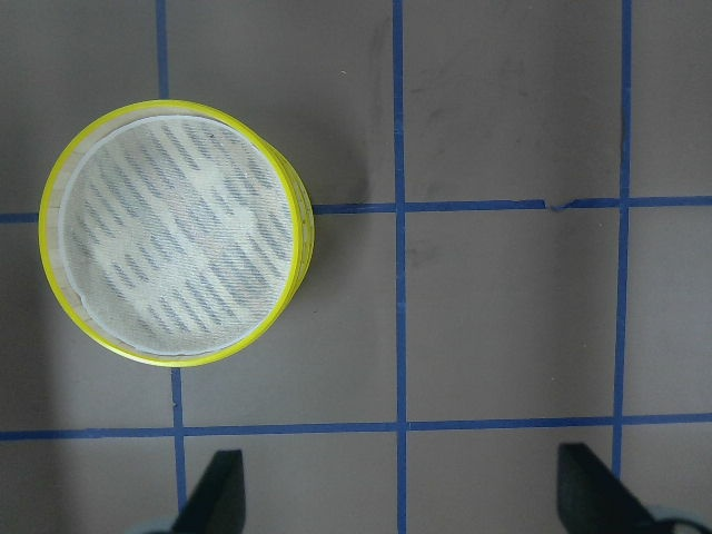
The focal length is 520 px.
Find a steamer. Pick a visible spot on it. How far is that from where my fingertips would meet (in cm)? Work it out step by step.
Where the fingertips would meet: pixel (396, 453), depth ~ 16.0 cm
Steamer: pixel (172, 234), depth ~ 46.5 cm
Forward = object depth - fingertip depth = 46.5 - 16.0 = 30.5 cm
Right of the fingertips ~ -17.8 cm
Down from the fingertips ~ -8.7 cm
Distance = sqrt(forward**2 + right**2 + down**2) = sqrt(30.5**2 + (-17.8)**2 + (-8.7)**2) = 36.4 cm
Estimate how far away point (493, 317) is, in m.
0.558
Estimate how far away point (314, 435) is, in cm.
56.9
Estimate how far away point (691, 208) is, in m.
0.549
